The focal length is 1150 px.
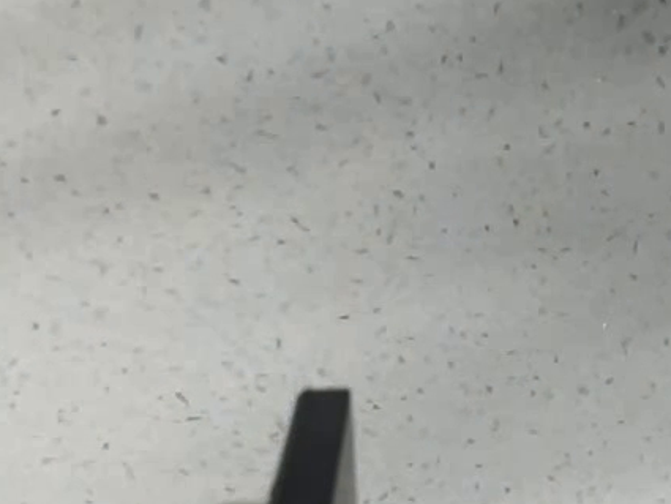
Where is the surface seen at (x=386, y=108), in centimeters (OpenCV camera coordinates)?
(1.4, -3.9, 31.4)

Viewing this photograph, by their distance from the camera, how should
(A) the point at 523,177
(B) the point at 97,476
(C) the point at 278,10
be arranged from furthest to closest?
1. (B) the point at 97,476
2. (A) the point at 523,177
3. (C) the point at 278,10

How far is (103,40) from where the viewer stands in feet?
0.987

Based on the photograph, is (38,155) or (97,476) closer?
(38,155)

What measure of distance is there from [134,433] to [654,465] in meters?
0.174

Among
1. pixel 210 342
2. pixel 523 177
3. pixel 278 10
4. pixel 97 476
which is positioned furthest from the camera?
pixel 97 476

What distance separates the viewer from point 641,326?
0.356 meters

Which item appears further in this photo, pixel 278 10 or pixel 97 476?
pixel 97 476

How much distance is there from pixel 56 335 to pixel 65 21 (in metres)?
0.096

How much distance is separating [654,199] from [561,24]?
0.064 m

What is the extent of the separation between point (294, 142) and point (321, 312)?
5.6 centimetres

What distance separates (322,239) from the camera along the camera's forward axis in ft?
1.095

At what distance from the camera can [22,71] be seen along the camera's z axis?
0.304 metres

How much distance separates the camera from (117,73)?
0.306m

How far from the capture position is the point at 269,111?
313mm

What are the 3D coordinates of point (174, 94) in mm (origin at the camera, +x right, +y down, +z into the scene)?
(-41, -41, 309)

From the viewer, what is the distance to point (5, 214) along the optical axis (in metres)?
0.324

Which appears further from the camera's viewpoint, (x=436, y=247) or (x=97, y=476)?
(x=97, y=476)

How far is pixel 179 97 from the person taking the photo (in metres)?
0.309

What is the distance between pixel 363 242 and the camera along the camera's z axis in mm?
335

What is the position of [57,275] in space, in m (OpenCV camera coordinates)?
(-0.078, 0.007, 0.335)

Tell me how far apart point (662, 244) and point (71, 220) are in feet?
0.563

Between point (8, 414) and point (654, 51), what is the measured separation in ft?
0.716
